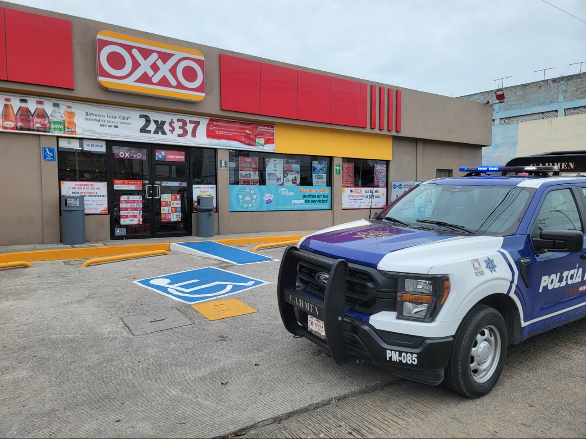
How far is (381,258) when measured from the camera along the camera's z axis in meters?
3.07

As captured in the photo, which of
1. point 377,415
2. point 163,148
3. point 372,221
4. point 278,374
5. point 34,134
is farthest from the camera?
point 163,148

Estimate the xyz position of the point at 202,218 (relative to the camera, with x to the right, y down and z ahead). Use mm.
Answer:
(-2711, -27, 11867)

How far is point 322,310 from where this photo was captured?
3244 mm

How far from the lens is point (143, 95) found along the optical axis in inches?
428

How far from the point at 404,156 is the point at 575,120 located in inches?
856

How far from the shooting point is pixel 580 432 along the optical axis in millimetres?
2795

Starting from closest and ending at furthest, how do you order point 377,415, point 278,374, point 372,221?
point 377,415 → point 278,374 → point 372,221

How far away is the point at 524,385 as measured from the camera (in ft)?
11.3

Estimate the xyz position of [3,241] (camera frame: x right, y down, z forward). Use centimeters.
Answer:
(-716, 53, 983)

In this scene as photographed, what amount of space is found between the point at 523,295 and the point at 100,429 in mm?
3496

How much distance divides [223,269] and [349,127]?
8.82 meters

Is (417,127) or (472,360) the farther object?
(417,127)

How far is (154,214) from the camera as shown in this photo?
11.6 m

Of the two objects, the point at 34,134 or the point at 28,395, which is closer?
the point at 28,395

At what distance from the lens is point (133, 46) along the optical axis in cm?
1046

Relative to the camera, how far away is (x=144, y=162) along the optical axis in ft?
37.8

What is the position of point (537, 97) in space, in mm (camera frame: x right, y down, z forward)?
(21067, -10504, 34188)

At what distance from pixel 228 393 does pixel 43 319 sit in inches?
124

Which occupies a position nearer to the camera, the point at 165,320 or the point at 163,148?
the point at 165,320

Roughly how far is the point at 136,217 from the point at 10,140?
3491 millimetres

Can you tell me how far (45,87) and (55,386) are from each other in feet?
28.9

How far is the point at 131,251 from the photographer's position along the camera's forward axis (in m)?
9.89
